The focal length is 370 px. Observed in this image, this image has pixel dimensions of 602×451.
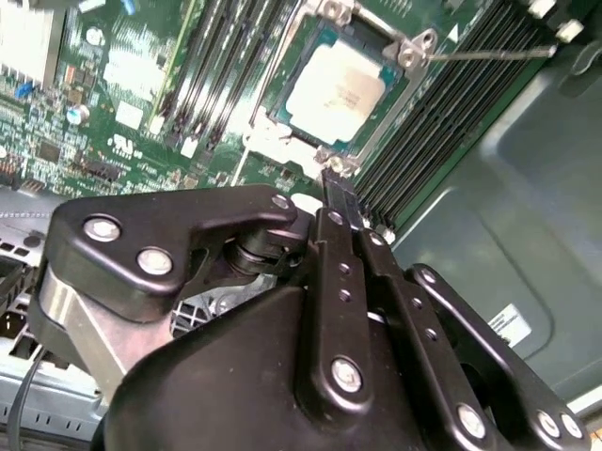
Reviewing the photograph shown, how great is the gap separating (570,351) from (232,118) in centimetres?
18.9

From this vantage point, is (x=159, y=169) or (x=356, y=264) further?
(x=159, y=169)

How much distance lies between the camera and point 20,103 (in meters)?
0.206

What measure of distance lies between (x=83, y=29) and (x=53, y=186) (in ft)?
0.337

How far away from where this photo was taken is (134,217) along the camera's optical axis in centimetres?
7.8

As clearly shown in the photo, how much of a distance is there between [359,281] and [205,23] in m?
0.157

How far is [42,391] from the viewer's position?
22.3cm

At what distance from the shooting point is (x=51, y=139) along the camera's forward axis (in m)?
0.218

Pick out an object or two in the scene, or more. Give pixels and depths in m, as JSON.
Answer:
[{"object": "locking lever", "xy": [490, 54], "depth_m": 0.193}, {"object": "cpu", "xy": [335, 85], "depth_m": 0.196}]

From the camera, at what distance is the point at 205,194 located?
10.0 centimetres

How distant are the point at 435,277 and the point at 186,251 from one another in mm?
82

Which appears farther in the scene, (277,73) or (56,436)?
(56,436)

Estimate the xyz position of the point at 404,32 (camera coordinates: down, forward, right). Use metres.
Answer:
(-0.097, 0.188, 0.053)

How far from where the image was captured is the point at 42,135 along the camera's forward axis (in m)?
0.217

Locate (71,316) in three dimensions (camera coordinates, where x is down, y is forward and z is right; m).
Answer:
(0.018, 0.071, -0.044)

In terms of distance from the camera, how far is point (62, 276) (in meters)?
0.069

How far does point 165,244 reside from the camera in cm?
7.6
